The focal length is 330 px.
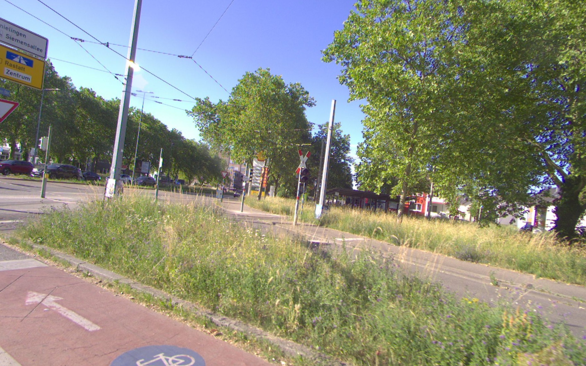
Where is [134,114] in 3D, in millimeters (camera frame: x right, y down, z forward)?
(-37717, -15638, 78667)

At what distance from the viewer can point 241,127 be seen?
34.6 m

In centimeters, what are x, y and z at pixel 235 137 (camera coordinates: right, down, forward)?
(-569, -438, 3302)

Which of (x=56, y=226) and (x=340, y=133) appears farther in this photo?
(x=340, y=133)

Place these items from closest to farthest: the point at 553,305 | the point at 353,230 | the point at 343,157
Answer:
the point at 553,305, the point at 353,230, the point at 343,157

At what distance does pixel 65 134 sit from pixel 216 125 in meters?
29.5

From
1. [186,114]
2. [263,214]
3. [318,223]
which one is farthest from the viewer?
[186,114]

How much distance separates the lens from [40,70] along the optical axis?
1141 centimetres

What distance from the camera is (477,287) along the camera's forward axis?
819 cm

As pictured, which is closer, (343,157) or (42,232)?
(42,232)

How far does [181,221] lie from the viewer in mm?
7357

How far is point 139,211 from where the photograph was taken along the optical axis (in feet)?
27.8

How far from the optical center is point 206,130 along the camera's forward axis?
39446mm

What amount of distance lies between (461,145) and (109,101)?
236 feet

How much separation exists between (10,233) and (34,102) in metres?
53.3

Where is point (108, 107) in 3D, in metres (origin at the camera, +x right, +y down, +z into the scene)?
(-38.50, -15.09, 69.14)

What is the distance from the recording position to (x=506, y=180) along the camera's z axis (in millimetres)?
21912

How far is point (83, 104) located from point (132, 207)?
197 feet

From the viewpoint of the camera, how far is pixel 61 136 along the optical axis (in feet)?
170

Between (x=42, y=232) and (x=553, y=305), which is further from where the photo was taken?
(x=553, y=305)

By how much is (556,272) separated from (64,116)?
220 ft

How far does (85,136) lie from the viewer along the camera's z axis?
59412mm

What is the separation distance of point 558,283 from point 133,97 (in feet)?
62.0
